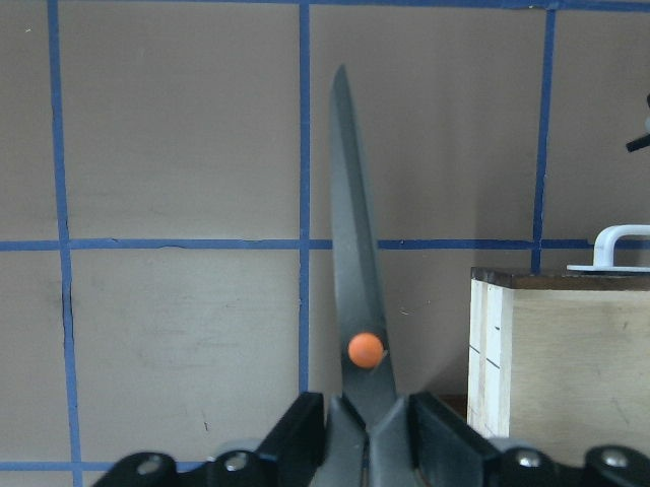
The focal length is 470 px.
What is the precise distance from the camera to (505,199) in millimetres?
482

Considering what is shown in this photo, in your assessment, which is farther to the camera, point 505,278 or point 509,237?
point 509,237

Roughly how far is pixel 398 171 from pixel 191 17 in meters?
0.251

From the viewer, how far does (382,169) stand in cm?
47.5

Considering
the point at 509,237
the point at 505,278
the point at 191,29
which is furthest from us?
the point at 509,237

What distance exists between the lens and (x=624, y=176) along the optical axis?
0.483 meters

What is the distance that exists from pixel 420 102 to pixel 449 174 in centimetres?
7.7

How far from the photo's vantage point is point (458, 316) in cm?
49.2

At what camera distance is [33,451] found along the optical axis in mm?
495

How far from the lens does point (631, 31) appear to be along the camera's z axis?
46.8cm

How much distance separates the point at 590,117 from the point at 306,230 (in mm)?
311

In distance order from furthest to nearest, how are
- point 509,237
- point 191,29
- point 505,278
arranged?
point 509,237 > point 191,29 > point 505,278

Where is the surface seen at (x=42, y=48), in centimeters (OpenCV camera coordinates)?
(-27.8, -18.8, 45.1)

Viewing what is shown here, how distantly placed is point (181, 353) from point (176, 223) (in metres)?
0.135

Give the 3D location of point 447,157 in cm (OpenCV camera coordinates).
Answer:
(11.9, -8.6, 47.6)

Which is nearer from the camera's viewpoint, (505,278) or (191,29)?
(505,278)

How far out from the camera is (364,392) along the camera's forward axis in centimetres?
14.1

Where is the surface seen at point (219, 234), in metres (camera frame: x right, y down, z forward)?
(-0.111, -0.008, 0.477)

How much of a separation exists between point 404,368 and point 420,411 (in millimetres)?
381

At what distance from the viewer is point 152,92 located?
45.9 centimetres

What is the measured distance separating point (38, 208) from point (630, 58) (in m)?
0.613

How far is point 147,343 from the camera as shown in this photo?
19.13 inches
